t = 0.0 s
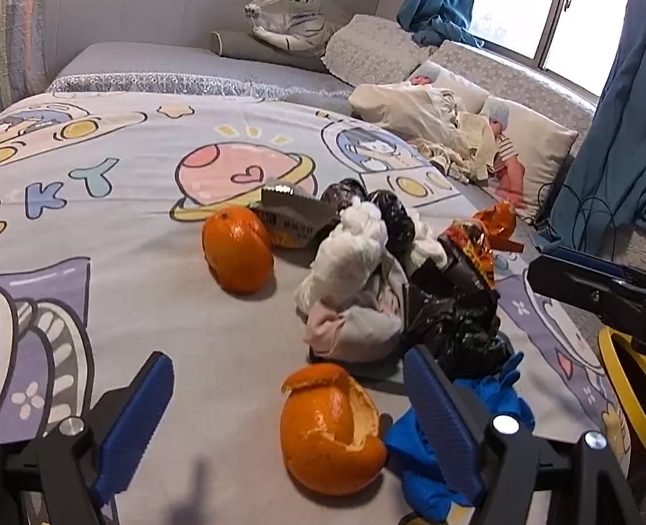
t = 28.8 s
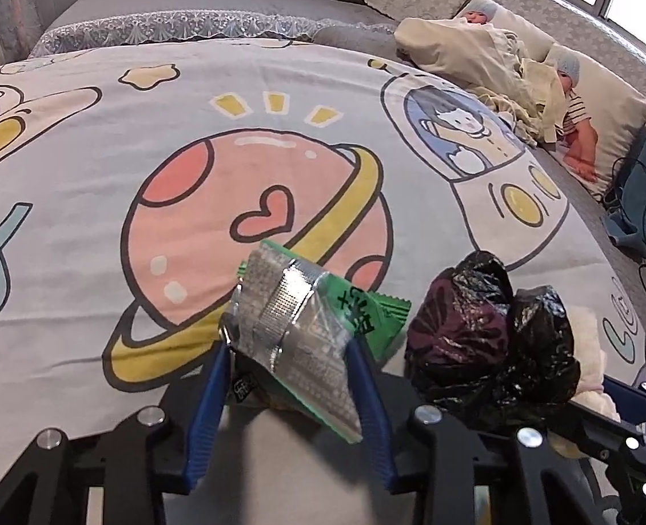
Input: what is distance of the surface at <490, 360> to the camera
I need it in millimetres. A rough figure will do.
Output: 119
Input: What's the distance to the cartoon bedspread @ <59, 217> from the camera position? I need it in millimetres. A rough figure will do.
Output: 145
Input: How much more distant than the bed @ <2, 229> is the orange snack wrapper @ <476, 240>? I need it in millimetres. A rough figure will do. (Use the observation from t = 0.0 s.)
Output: 125
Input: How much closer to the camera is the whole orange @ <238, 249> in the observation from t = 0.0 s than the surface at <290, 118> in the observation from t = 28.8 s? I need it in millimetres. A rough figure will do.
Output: 36
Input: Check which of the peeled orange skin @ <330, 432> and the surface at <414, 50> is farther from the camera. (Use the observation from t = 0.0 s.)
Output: surface at <414, 50>
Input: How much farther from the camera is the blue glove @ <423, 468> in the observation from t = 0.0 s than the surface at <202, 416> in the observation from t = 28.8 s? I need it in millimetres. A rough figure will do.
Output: 59
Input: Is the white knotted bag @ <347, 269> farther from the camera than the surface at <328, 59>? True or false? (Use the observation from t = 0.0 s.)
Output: False.
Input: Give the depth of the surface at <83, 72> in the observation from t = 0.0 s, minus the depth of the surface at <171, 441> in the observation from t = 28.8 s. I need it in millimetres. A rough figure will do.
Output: 876
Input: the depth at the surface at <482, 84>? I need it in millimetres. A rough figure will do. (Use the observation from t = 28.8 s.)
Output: 781
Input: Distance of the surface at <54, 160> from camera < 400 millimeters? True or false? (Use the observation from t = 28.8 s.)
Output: True.
